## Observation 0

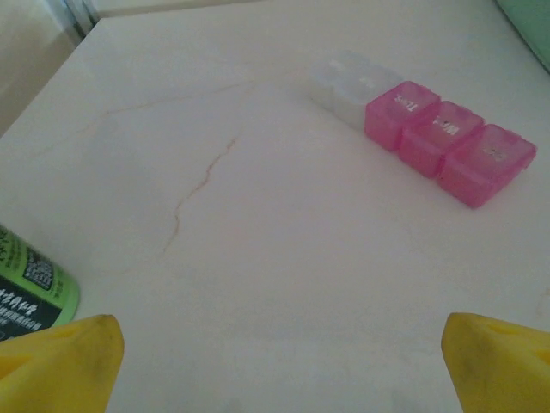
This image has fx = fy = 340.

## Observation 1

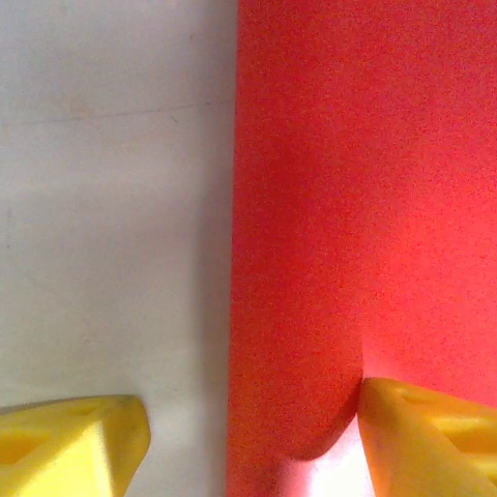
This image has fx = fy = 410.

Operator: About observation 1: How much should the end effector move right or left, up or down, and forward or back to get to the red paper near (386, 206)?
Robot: 2.9cm right, 4.5cm up, 0.6cm forward
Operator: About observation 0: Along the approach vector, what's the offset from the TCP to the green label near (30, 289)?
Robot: 5.1cm
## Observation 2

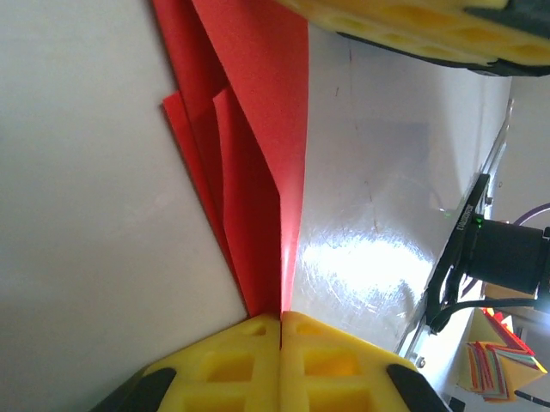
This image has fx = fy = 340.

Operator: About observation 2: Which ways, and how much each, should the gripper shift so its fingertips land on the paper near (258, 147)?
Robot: 0.5cm left, 5.2cm up, 0.2cm forward
